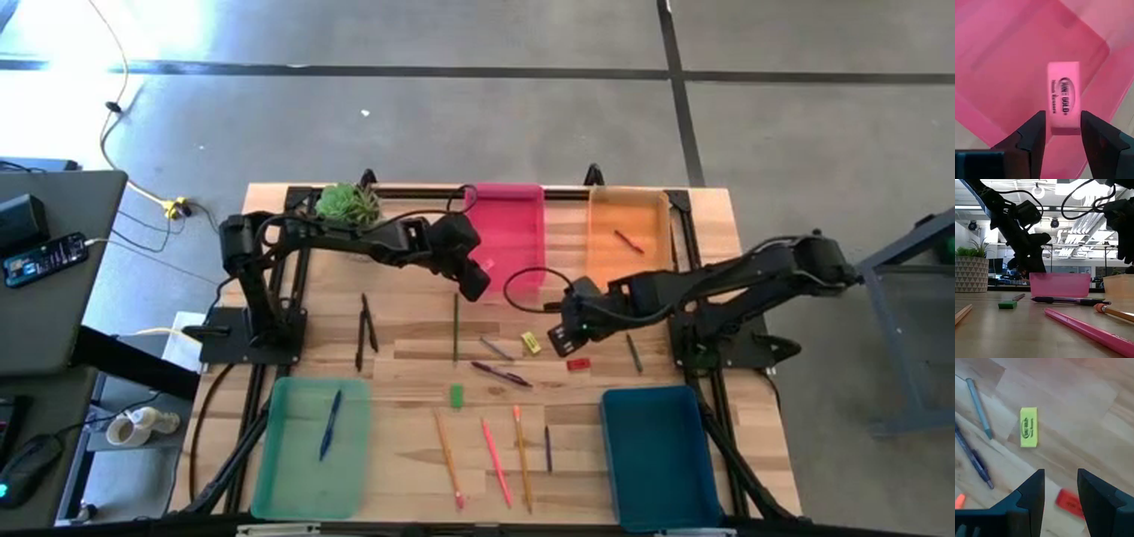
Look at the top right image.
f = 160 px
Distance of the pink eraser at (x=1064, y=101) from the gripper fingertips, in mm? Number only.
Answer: 18
